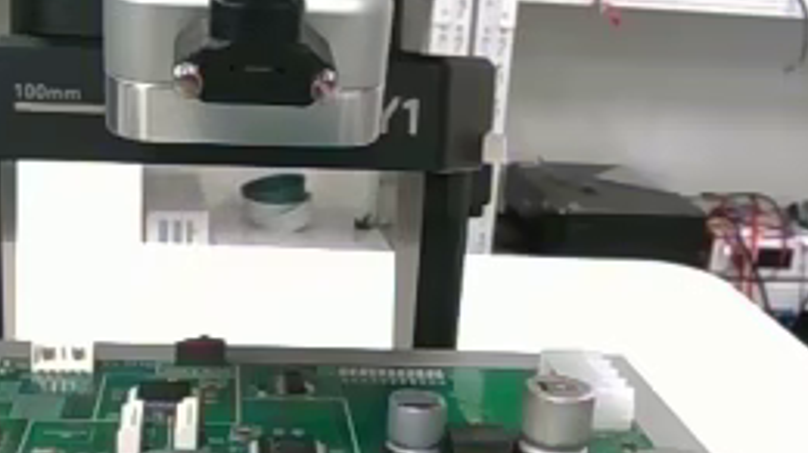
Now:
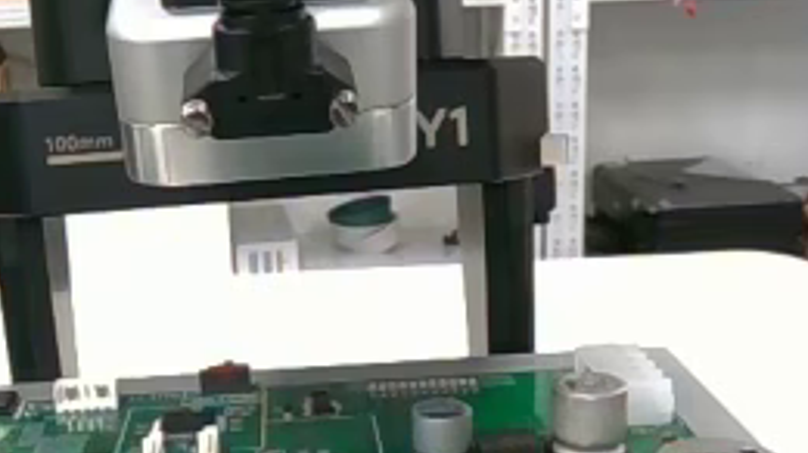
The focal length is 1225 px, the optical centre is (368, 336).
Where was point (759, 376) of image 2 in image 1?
[666, 385]
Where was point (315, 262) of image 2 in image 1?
[225, 235]
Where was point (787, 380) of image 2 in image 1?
[693, 390]
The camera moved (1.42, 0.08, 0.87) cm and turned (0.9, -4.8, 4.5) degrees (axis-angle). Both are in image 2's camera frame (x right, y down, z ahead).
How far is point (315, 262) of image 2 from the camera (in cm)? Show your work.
In image 1: (225, 235)
Lens distortion: small
Corrected for the turn = (225, 235) rotated by (-0.9, 4.8, -4.5) degrees = (322, 262)
Disparity in x = 322 − 315 = 7 px, too small to triangulate
Estimated depth ≈ 285.4 cm
